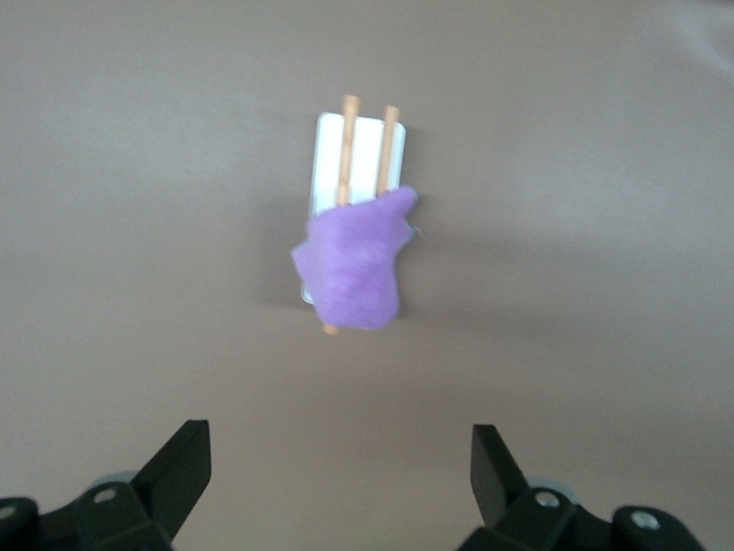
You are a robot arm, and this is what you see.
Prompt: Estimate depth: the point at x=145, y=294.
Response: ~22.8 inches

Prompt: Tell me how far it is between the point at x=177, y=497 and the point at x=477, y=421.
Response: ~22.6 inches

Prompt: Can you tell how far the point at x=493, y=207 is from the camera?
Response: ~23.1 inches

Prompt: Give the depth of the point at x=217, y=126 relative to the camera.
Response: ~21.6 inches

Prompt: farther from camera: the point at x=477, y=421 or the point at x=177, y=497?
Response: The point at x=477, y=421

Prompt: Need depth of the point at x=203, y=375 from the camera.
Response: ~23.8 inches

